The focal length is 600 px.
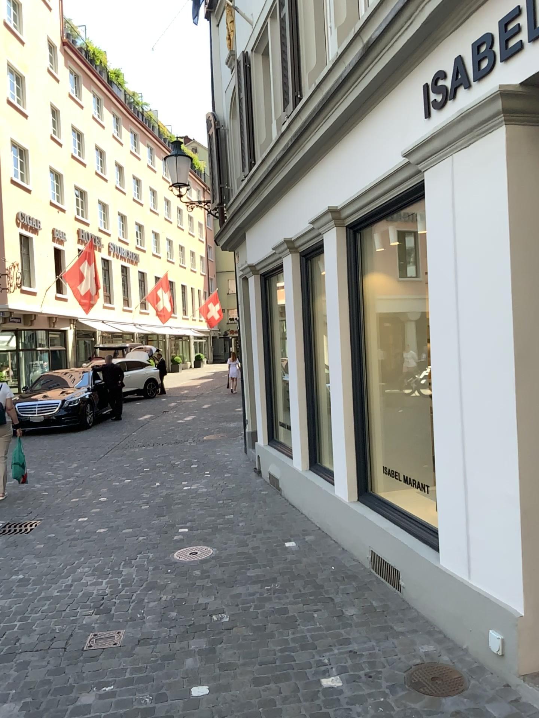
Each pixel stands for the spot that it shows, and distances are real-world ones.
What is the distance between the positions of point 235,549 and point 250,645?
161 cm

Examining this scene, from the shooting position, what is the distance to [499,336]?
2738mm

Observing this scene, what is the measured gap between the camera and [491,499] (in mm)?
2854

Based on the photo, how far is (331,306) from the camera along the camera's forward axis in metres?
4.86

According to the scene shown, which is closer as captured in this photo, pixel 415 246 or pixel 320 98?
pixel 320 98

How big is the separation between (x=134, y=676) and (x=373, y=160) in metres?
3.34

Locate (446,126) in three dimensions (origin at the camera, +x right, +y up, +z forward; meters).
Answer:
(0.87, 1.14, 2.97)

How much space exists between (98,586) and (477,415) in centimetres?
296

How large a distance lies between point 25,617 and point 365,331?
3151 mm

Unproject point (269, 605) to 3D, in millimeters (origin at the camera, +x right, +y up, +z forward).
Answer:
(-7, -1565, 3775)

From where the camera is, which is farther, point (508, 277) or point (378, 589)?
point (378, 589)

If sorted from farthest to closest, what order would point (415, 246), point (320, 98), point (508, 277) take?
point (415, 246) > point (320, 98) > point (508, 277)

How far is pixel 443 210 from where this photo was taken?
3084 millimetres

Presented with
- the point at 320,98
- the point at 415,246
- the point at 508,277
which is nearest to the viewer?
the point at 508,277

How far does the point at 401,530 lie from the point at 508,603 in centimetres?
115

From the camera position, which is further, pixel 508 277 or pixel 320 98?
pixel 320 98

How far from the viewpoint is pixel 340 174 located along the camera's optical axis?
451 centimetres

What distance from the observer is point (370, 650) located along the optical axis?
3.15 metres

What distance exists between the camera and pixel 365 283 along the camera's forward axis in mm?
4801

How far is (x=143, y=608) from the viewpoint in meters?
3.88

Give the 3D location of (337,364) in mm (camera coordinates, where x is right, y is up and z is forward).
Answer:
(538, -63, 4875)

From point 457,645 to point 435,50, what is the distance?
10.2ft

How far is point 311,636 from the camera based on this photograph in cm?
334
